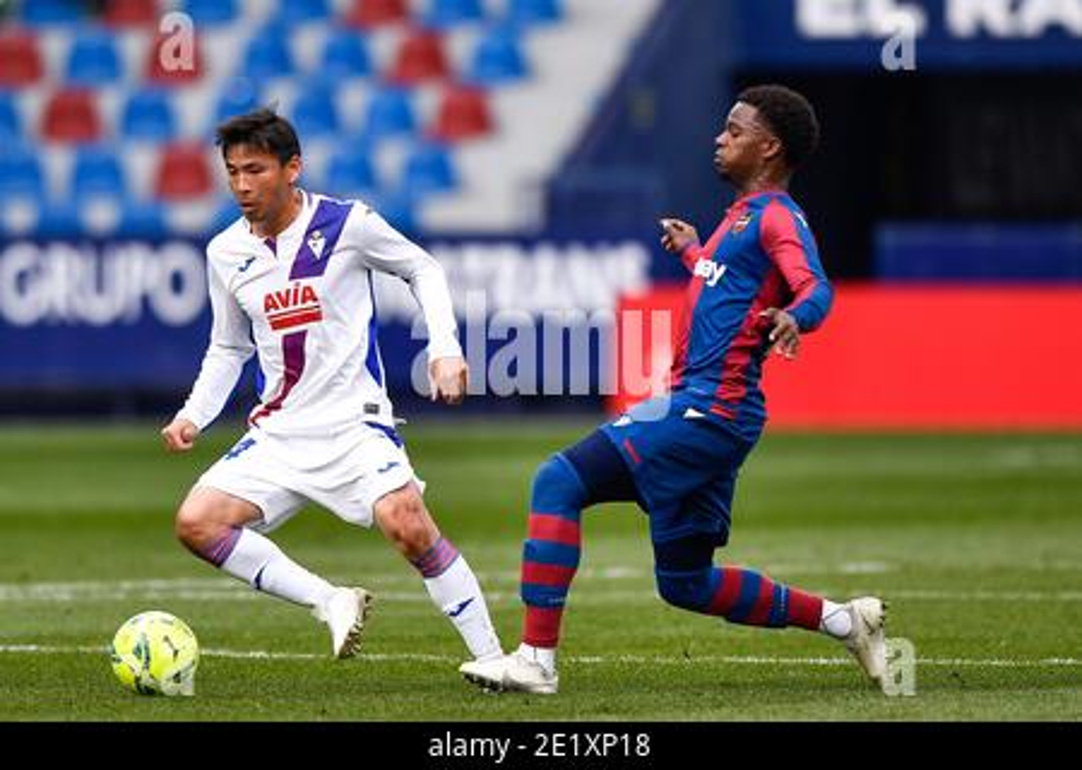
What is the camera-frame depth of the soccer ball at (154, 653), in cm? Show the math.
Edge pixels: (109, 653), (200, 653)
Actual size across the view ≈ 30.2 cm
Apparent size = 200 - 109 = 91 px
Focal length ≈ 2840 px
Distance from the camera = focal length * actual size / apparent size = 2840 * 30.2 / 91 = 942.5 cm
